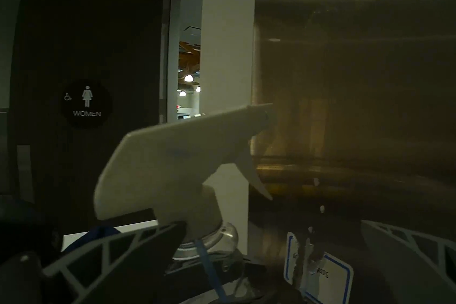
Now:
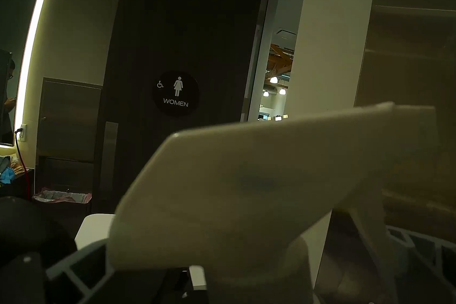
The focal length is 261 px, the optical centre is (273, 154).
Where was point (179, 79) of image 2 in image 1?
[87, 88]
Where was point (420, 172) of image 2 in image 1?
[302, 122]
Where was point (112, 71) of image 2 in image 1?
[16, 91]
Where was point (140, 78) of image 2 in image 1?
[46, 94]
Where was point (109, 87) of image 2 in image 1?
[15, 108]
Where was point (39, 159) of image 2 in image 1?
out of view
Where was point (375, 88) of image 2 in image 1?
[264, 67]
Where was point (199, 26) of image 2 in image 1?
[102, 31]
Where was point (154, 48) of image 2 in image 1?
[57, 59]
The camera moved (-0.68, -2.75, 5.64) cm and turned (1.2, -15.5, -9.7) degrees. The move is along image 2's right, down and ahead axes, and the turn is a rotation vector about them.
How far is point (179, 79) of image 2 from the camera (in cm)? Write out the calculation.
Match in image 1: (87, 88)
Lens distortion: too large to triangulate
Depth by eye ≈ 165.0 cm
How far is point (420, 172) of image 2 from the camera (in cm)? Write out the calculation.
Match in image 1: (302, 122)
Lens distortion: too large to triangulate
Depth by eye ≈ 18.2 cm
